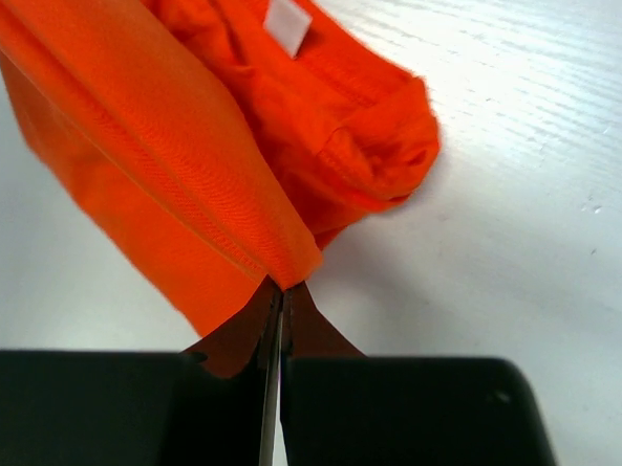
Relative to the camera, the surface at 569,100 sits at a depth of 0.21 m.
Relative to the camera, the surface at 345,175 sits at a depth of 0.21 m.
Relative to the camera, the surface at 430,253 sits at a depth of 0.24 m.
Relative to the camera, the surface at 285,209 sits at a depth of 0.15 m.
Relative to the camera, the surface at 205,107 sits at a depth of 0.15 m.
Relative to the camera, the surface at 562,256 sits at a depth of 0.22 m.
